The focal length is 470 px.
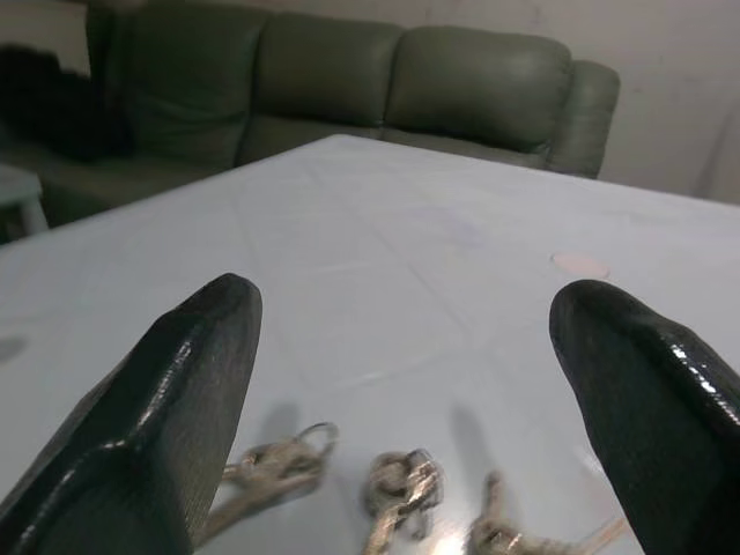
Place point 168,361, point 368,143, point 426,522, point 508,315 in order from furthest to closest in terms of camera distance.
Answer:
point 368,143, point 508,315, point 426,522, point 168,361

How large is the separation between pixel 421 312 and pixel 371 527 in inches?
5.81

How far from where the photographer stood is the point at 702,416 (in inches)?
2.39

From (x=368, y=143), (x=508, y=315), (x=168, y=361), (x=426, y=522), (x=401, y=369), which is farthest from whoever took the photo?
(x=368, y=143)

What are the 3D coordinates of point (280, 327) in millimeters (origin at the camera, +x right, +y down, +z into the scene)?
(-48, 28, 255)

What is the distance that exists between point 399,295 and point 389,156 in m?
0.437

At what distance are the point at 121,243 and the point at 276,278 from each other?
117 mm

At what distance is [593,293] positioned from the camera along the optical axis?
8.9 cm

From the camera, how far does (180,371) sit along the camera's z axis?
2.48 inches

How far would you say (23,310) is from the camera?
241 millimetres

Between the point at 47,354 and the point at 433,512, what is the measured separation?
0.601ft

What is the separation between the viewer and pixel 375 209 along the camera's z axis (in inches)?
18.05

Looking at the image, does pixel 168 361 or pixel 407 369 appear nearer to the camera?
pixel 168 361

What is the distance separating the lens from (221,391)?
7.7cm

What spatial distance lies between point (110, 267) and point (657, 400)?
0.998 ft

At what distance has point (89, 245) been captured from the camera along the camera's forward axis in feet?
1.036

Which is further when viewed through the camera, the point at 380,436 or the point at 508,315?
the point at 508,315

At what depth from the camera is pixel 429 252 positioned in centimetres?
37.6

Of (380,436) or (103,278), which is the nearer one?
(380,436)

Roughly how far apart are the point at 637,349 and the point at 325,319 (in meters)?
0.206

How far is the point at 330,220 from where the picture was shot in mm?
416

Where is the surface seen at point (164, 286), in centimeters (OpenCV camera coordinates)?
(-12.2, 0.6, 28.0)

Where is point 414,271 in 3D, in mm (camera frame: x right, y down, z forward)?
(33, -4, 340)
